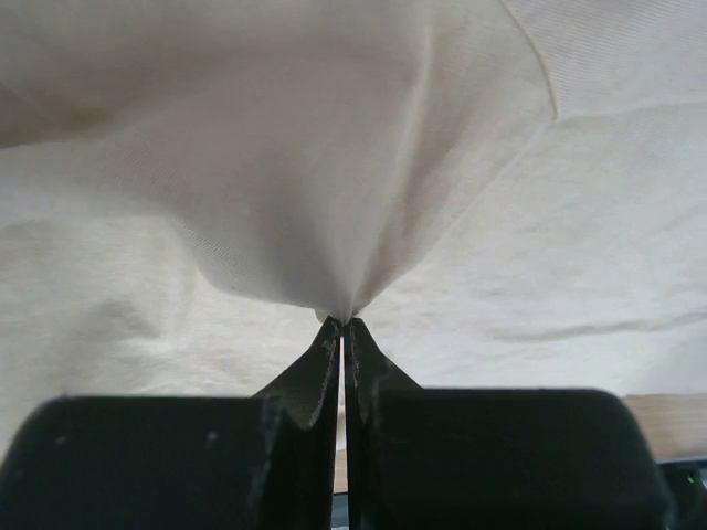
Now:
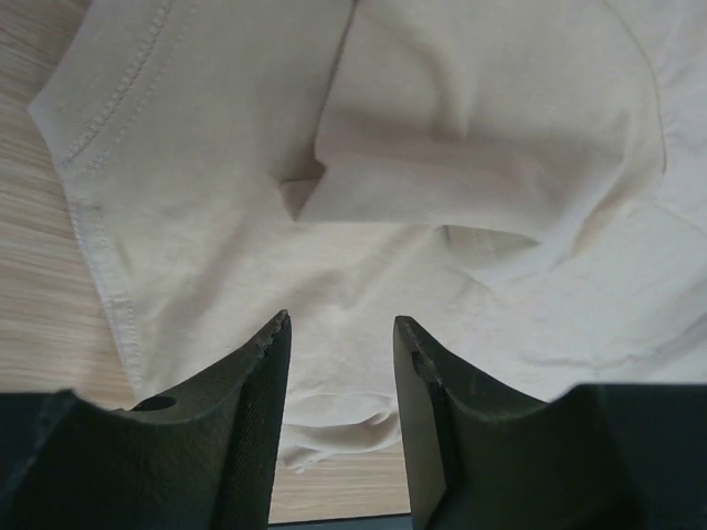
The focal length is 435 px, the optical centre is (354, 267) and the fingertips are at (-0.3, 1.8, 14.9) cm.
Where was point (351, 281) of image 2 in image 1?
[144, 309]
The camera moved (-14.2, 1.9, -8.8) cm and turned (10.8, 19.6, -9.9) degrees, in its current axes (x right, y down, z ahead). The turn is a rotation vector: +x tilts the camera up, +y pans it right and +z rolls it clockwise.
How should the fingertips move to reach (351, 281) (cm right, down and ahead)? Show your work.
Same point in image 1: (144, 309)
Lens distortion: small
With the camera's turn undone = (144, 309) rotated by (-10.8, -19.6, 9.9) degrees = (-114, 354)
Disparity in x = -114 − 351 = -465 px
Pixels from centre = -114 − 354 = -468 px
Depth = (focal length × move right − pixels from centre × move ahead) / disparity = (435 × (-14.2) − (-468) × (-8.8)) / (-465) = (-6177 − 4118.4) / (-465) = -10295.4 / (-465) = 22.1 cm
Right of the camera = (x − centre x) × depth / focal length = (351 − 354) × 22.1 / 435 = -0.2 cm
Down from the camera = (y − centre y) × depth / focal length = (281 − 267) × 22.1 / 435 = 0.7 cm
Offset = (right, down, depth) − fingertips = (-0.2, 0.7, 22.1) − (-0.3, 1.8, 14.9) = (0.1, -1.1, 7.2) cm
Between the fingers? no
